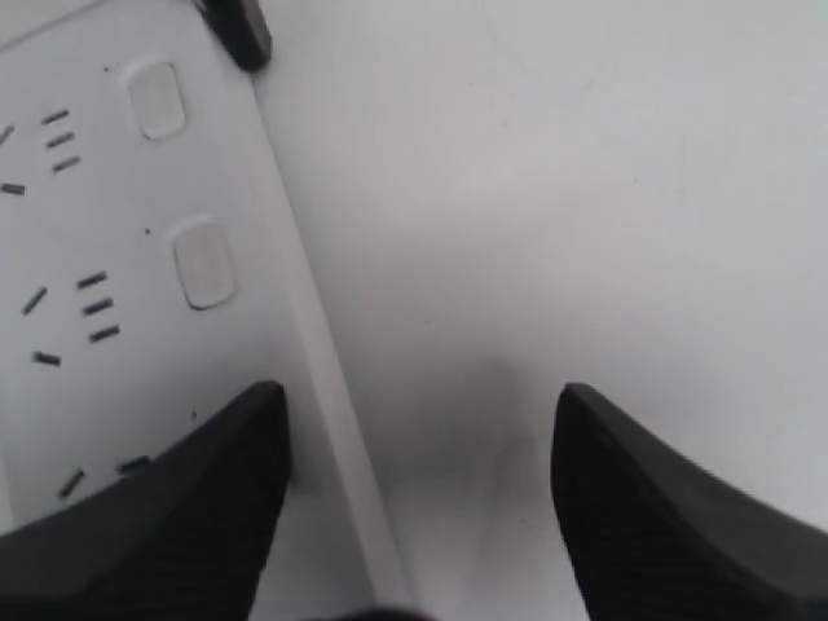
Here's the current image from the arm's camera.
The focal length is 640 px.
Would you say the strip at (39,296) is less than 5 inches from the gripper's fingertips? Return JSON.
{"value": true}
